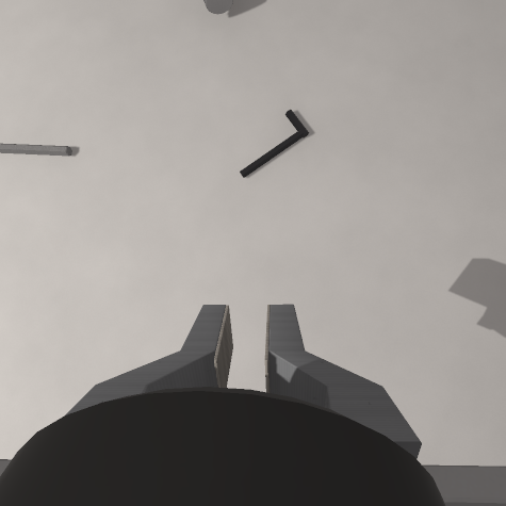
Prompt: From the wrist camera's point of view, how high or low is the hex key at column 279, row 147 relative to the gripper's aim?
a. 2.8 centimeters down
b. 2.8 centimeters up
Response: b

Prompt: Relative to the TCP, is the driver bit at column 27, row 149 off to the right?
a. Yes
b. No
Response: b

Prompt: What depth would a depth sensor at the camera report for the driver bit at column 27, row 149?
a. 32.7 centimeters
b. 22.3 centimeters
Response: b

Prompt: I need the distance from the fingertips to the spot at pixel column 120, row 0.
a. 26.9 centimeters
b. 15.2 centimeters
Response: a

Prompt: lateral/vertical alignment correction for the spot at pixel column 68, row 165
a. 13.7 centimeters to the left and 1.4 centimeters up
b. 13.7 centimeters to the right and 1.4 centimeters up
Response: a

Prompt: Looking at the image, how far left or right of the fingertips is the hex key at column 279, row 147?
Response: 0.9 centimeters to the right.

